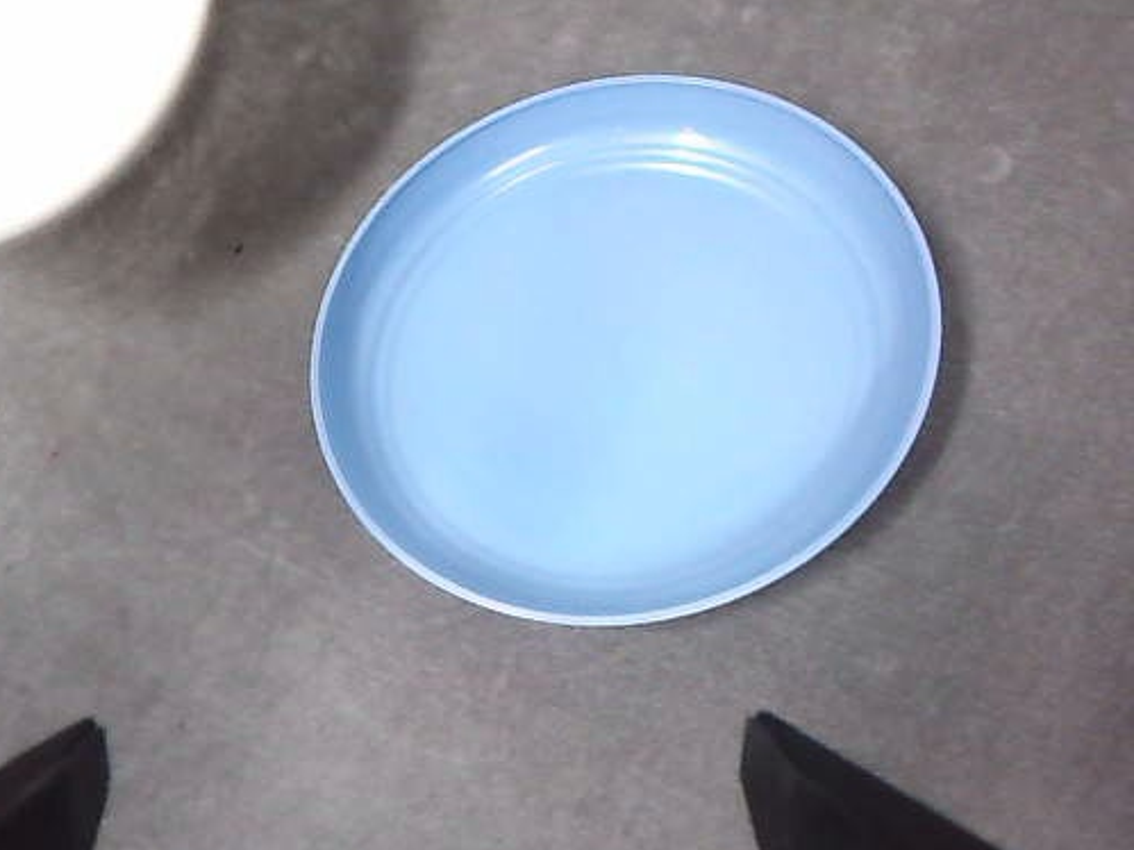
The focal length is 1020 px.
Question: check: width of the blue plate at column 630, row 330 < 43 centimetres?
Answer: yep

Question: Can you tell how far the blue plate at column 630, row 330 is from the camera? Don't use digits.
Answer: thirty-five centimetres

